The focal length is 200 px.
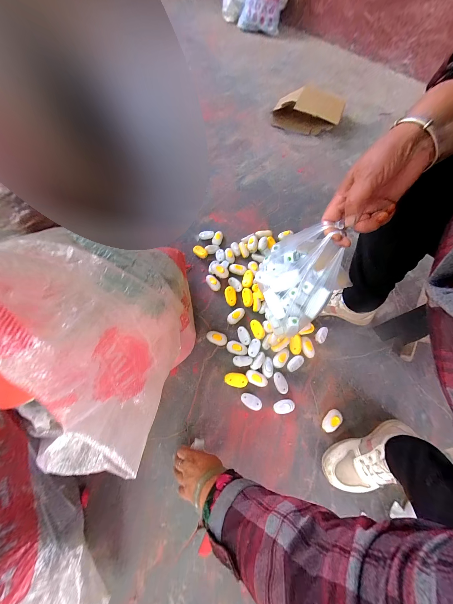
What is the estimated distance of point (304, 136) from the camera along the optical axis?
1.007 meters

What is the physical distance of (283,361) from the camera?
1.777 ft

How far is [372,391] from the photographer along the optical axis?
547mm

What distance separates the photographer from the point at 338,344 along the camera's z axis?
592mm

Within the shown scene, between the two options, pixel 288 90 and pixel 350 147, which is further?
pixel 288 90

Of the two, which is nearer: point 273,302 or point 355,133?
point 273,302

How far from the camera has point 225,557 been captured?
0.808 ft

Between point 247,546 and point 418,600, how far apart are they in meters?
0.183

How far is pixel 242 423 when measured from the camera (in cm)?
50.4

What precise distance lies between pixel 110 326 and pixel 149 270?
20.7 centimetres

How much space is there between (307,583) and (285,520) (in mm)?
51

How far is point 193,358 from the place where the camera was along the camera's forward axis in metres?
0.558

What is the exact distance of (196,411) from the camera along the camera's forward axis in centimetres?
50.5

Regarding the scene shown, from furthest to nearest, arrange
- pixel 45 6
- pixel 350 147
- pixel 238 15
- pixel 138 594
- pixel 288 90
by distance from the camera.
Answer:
pixel 238 15 > pixel 288 90 > pixel 350 147 > pixel 138 594 > pixel 45 6

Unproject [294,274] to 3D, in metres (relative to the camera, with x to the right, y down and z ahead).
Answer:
(0.126, -0.051, 0.366)

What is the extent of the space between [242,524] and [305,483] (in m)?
0.290

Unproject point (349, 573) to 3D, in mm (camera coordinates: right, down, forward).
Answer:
(98, 217, 158)

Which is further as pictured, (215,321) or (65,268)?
(215,321)

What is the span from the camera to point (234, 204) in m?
0.802

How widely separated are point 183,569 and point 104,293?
56.0cm

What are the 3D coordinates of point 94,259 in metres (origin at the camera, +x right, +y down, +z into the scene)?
(-0.219, -0.070, 0.328)

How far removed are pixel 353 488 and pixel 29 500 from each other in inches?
23.85

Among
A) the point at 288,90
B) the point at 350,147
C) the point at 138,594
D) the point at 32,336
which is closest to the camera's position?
the point at 32,336
